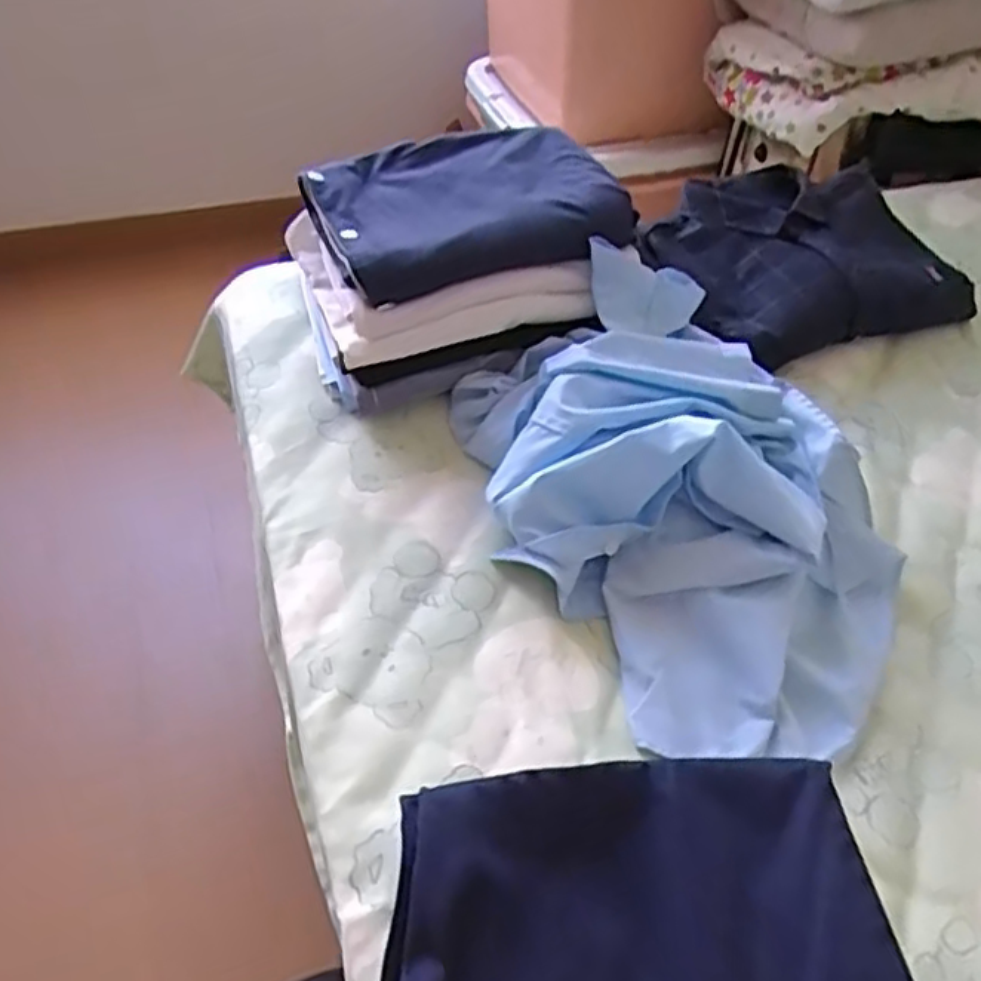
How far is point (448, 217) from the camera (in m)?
0.813
